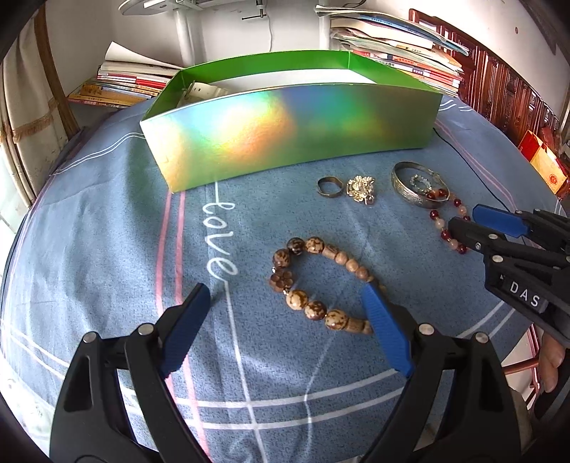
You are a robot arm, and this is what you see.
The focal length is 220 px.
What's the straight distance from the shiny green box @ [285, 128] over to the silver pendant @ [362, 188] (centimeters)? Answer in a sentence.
The shiny green box @ [285, 128] and the silver pendant @ [362, 188] are 7.2 cm apart.
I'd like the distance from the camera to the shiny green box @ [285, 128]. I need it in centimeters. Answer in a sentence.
From the viewpoint of this photo, the shiny green box @ [285, 128] is 15.3 cm away.
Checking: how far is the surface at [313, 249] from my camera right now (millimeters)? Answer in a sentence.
The surface at [313, 249] has a depth from the camera of 131 mm.
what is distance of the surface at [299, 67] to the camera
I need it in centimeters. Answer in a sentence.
The distance from the camera to the surface at [299, 67] is 27.6 cm.
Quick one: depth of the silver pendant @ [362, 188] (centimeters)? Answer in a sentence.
The silver pendant @ [362, 188] is at a depth of 15.3 cm.
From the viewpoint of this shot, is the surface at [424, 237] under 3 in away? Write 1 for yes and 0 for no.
0
